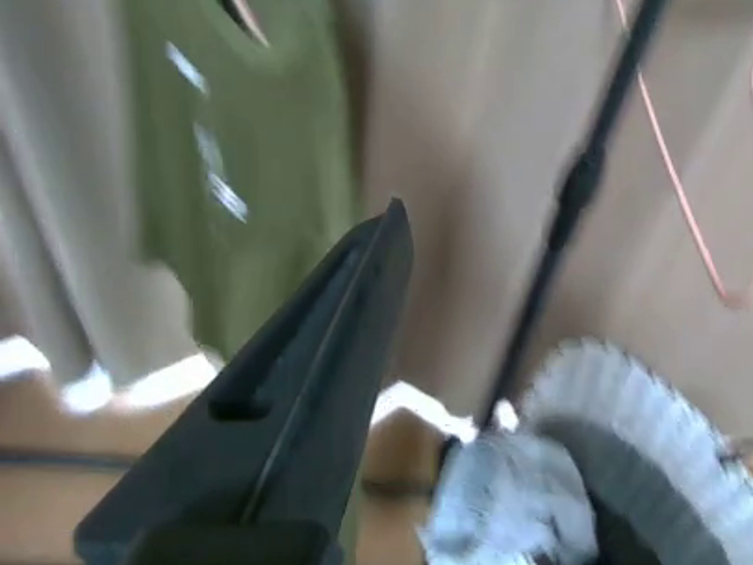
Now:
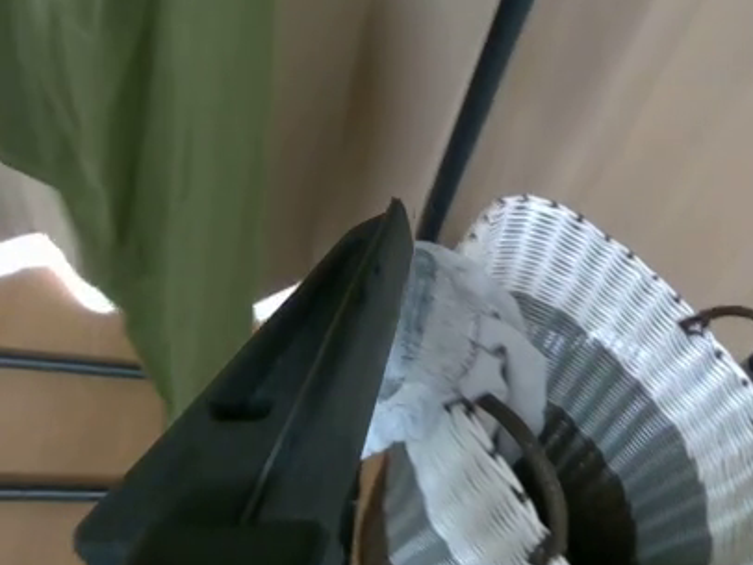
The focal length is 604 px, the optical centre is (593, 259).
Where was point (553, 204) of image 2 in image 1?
[602, 342]
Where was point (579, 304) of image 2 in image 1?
[629, 429]
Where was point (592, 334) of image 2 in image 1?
[642, 455]
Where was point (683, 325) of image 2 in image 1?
[718, 455]
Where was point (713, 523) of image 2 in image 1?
out of view
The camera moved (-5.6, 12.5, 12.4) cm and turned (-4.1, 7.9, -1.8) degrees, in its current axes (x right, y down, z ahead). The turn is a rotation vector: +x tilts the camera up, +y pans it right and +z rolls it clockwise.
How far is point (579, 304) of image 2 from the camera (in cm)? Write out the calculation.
Match in image 1: (629, 429)
Lens distortion: small
Corrected for the turn = (629, 429) rotated by (4.1, -7.9, 1.8) degrees = (541, 383)
Disparity in y = 383 - 304 = 79 px
Pixels from centre = 383 - 259 = 124 px
Depth = (focal length * move down - pixels from centre * move ahead) / disparity = (604 * 12.5 - 124 * 12.4) / 79 = (7550 - 1537.6) / 79 = 6012.4 / 79 = 76.1 cm
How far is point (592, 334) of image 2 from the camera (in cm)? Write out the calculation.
Match in image 1: (642, 455)
Lens distortion: small
Corrected for the turn = (642, 455) rotated by (4.1, -7.9, 1.8) degrees = (553, 408)
Disparity in y = 408 - 334 = 74 px
Pixels from centre = 408 - 259 = 149 px
Depth = (focal length * move down - pixels from centre * move ahead) / disparity = (604 * 12.5 - 149 * 12.4) / 74 = (7550 - 1847.6) / 74 = 5702.4 / 74 = 77.1 cm
